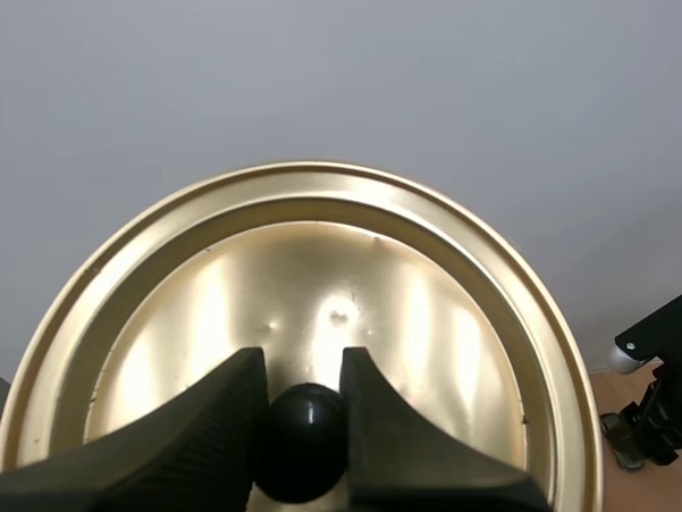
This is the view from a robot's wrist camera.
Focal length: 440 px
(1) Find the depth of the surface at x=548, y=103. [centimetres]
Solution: 34.1 cm
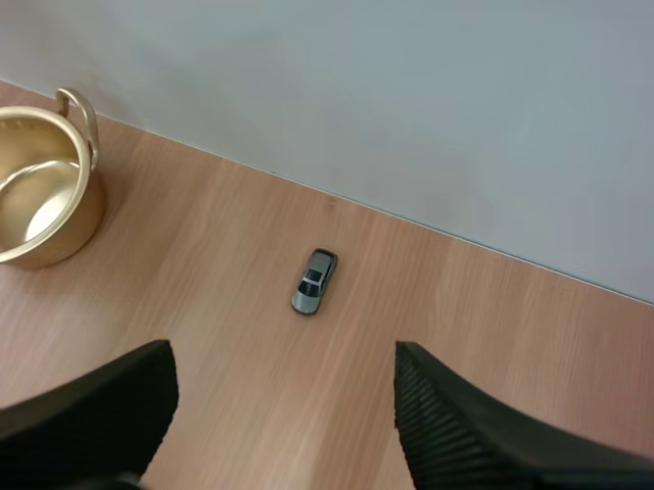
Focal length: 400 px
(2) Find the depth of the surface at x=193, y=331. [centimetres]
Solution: 37.9 cm
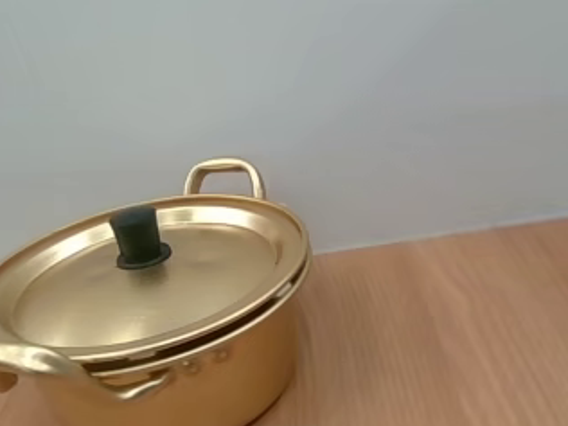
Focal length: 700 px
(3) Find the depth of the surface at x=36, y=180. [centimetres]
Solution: 48.5 cm
